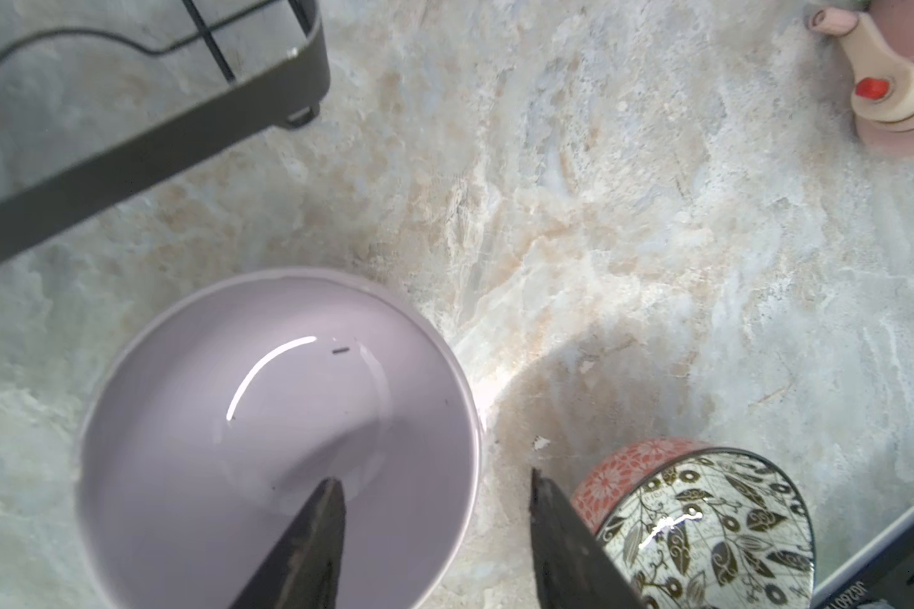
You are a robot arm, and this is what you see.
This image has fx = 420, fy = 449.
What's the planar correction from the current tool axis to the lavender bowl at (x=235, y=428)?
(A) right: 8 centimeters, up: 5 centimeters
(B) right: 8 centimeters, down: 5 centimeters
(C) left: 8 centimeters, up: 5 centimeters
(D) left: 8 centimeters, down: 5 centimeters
(D) left: 8 centimeters, down: 5 centimeters
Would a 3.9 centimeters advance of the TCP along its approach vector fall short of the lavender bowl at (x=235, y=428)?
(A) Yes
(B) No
(A) Yes
